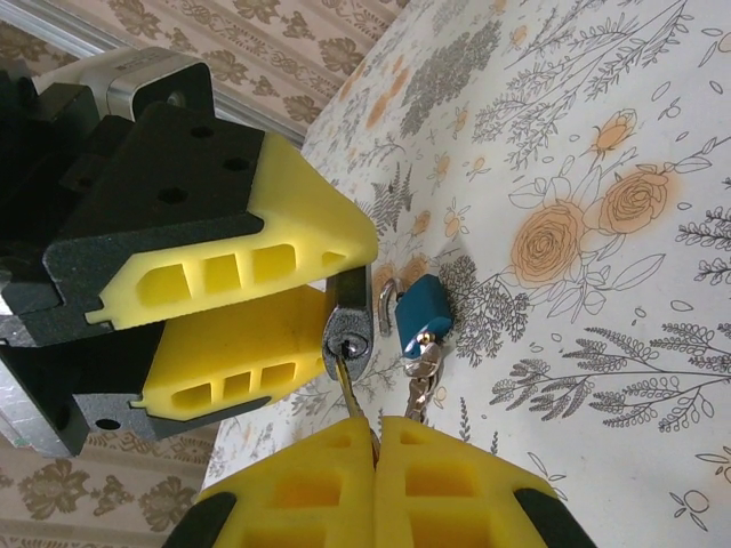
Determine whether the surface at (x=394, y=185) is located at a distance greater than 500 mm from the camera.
No
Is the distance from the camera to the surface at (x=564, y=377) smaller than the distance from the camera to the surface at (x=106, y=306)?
No
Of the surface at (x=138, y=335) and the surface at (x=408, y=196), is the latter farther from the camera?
Yes
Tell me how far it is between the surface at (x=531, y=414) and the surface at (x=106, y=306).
Approximately 157 mm
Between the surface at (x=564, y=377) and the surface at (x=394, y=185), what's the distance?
Approximately 237 mm
